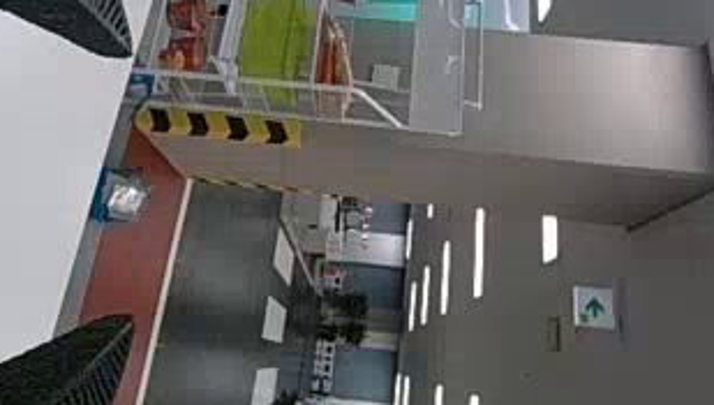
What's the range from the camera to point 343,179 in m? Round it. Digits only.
2.8
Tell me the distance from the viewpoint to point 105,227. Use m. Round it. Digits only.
2.3
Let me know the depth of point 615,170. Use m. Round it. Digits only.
2.3
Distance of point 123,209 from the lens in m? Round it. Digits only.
2.1
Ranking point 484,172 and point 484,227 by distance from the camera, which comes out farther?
point 484,227
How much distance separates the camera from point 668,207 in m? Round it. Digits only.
2.6
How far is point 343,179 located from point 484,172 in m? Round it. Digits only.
0.8
